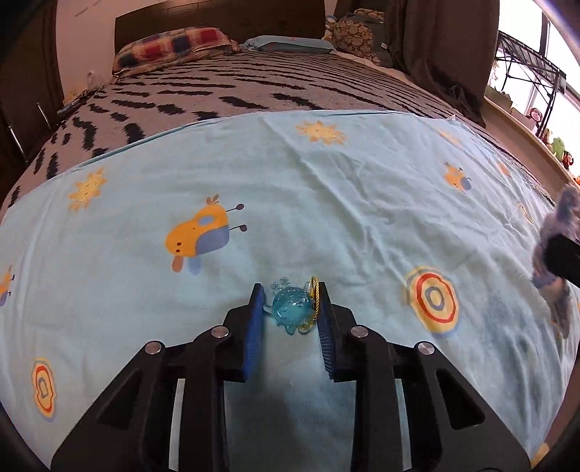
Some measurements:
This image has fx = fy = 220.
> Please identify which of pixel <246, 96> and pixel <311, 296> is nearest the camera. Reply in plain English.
Pixel <311, 296>.
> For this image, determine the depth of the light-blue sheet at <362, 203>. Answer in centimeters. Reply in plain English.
16.9cm.
